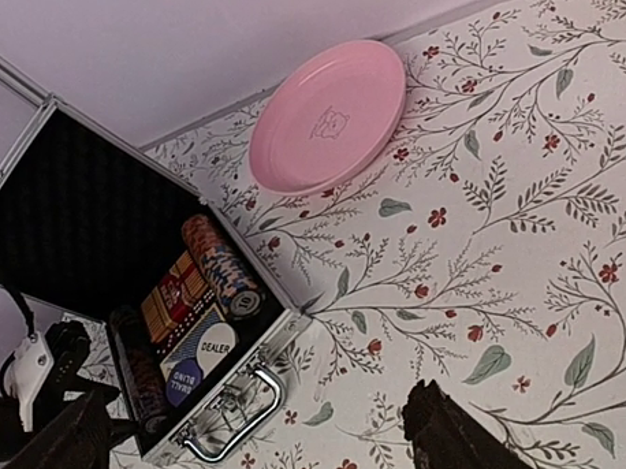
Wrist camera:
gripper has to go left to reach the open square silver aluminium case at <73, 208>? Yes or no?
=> yes
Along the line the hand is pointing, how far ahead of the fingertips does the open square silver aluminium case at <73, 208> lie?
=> 0.332 m
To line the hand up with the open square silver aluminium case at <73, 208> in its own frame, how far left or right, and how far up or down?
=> 0.181 m to the left and 0.132 m down
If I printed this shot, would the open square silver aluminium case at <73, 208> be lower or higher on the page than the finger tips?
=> higher
